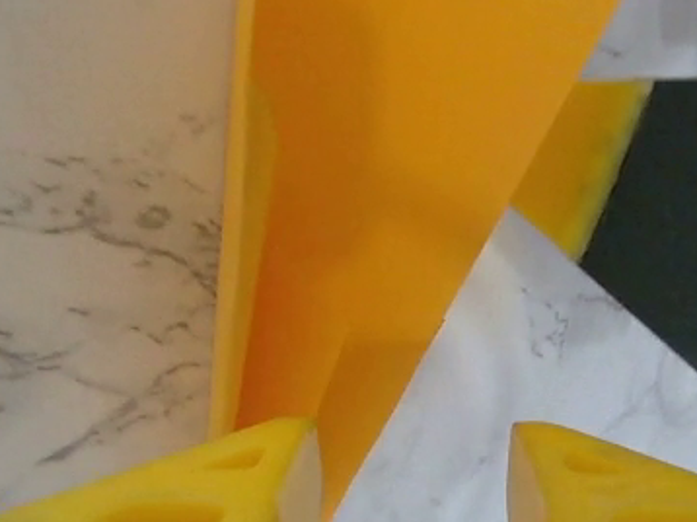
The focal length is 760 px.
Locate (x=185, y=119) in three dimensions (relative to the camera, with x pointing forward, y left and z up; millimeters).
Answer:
(128, 27, 24)

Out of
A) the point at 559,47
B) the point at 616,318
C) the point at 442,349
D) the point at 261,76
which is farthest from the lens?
the point at 616,318

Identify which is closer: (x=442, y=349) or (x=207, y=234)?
(x=207, y=234)

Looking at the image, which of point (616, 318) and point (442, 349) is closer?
point (442, 349)

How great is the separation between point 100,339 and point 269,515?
0.211 ft

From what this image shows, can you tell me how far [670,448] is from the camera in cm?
27.4

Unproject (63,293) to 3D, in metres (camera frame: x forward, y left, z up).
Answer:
(0.121, 0.044, -0.005)

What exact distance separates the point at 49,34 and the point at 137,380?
0.057m

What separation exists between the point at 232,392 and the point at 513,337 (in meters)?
0.086

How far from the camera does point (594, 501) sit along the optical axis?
0.230 ft

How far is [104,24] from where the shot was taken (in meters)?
0.117

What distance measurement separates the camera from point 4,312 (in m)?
0.116

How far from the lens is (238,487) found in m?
0.075

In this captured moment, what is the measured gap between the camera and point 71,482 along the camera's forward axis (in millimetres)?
127

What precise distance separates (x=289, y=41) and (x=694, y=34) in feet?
0.558

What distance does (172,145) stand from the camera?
0.128 meters

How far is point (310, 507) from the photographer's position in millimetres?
93

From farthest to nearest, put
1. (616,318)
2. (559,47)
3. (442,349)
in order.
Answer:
(616,318)
(442,349)
(559,47)

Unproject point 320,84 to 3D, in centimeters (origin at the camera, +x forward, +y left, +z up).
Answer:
(12.2, 0.4, 2.8)

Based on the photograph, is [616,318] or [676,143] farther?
[616,318]

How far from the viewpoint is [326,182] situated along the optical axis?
0.408 feet

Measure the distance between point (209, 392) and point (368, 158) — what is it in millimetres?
53
